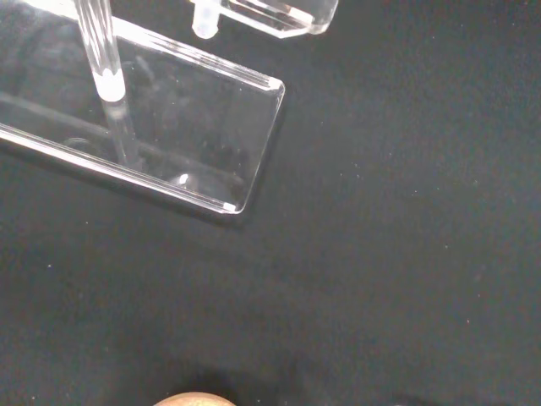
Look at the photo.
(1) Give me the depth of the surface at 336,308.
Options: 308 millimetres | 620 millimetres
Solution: 308 millimetres
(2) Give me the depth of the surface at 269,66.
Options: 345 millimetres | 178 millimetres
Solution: 345 millimetres
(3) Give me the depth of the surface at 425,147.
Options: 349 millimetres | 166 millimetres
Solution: 349 millimetres
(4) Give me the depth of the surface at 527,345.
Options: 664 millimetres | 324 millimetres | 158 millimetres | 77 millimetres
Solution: 324 millimetres
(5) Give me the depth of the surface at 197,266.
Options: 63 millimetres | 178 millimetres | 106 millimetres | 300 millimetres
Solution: 300 millimetres
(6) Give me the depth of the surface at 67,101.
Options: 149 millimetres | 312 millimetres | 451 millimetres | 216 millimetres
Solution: 312 millimetres
